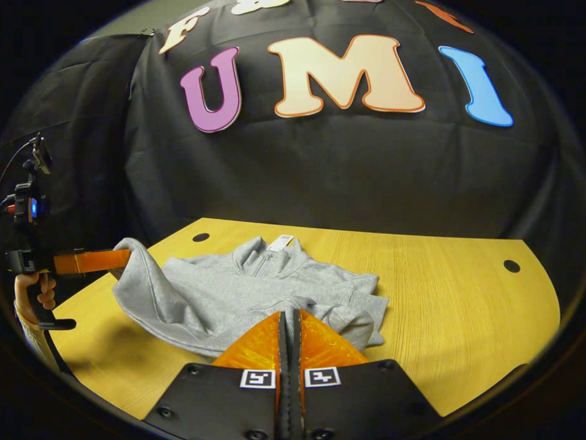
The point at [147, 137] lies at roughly 63 cm from the camera.
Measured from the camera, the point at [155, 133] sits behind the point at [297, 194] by 8 cm.
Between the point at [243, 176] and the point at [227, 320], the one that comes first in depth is the point at [227, 320].
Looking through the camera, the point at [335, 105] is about 39 cm away.
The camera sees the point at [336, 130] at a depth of 42 cm.
